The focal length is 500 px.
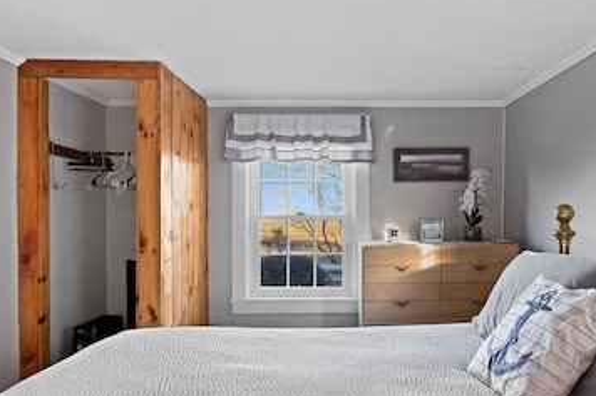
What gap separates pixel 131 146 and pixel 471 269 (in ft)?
9.83

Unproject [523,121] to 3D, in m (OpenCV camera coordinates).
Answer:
(1.69, -0.57, 3.66)

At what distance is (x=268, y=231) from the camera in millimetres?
4263

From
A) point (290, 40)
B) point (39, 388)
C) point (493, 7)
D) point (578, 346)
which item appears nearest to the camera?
point (578, 346)

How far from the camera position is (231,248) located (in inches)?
165

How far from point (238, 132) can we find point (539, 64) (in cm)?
226

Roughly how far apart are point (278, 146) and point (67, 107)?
1568 mm

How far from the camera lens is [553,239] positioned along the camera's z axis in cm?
310

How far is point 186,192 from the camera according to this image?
3.69 m

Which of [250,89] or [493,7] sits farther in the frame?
[250,89]

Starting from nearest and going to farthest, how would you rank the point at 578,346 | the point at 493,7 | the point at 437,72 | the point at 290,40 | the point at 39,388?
1. the point at 578,346
2. the point at 39,388
3. the point at 493,7
4. the point at 290,40
5. the point at 437,72

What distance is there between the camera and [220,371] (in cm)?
167

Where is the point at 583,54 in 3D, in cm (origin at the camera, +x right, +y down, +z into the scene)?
(158, -79, 268)

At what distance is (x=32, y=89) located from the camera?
3.31 meters

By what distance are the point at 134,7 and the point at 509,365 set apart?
2.11m

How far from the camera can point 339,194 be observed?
424 cm

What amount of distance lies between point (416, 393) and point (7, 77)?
3.01m

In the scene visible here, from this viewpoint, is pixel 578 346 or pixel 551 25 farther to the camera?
pixel 551 25

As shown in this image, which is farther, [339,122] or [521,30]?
[339,122]

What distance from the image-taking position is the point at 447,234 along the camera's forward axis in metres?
4.07

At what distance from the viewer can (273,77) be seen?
347cm

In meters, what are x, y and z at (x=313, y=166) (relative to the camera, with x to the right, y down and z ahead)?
(0.15, -0.26, 4.25)

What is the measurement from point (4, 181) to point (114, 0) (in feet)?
4.83
